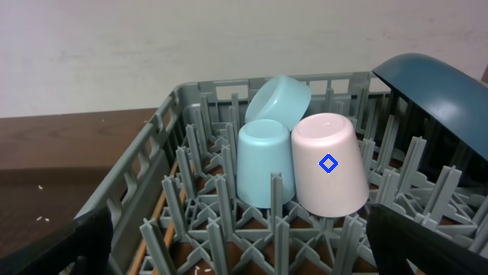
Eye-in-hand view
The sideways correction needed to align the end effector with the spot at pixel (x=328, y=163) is 7.6 cm to the right.
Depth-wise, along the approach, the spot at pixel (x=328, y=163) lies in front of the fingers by 11.7 cm.
